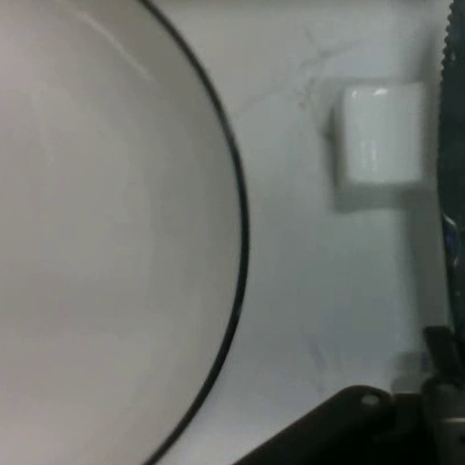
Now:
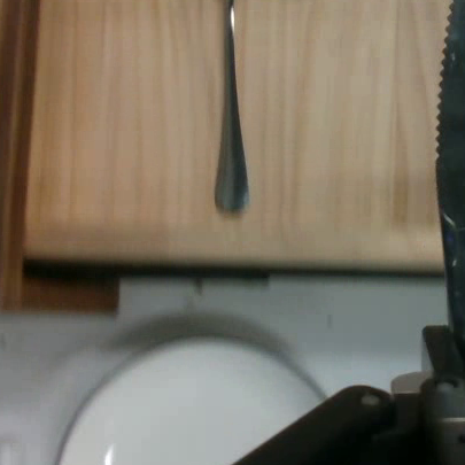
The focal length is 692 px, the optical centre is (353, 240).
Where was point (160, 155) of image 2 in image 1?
out of view
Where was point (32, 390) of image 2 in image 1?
out of view
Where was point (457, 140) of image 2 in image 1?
moved
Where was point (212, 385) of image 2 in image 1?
out of view
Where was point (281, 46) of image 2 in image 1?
out of view
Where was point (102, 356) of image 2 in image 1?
out of view
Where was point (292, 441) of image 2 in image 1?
on the gripper
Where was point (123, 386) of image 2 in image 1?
out of view
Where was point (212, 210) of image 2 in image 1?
out of view
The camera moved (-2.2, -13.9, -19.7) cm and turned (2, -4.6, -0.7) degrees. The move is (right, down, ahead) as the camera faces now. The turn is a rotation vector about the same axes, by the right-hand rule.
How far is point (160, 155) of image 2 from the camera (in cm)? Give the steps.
Same point in image 1: out of view, so can't triangulate
Depth by eye ≈ 43.9 cm
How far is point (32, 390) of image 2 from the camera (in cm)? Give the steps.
Same point in image 1: out of view, so can't triangulate
Depth by eye ≈ 42.3 cm
